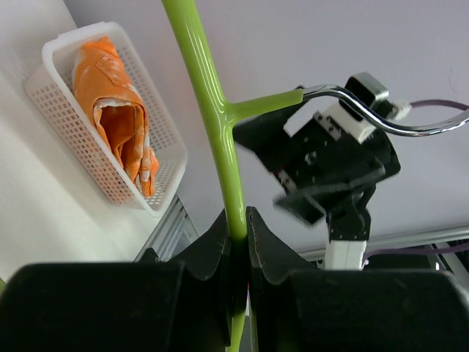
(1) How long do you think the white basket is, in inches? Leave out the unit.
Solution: 13.9
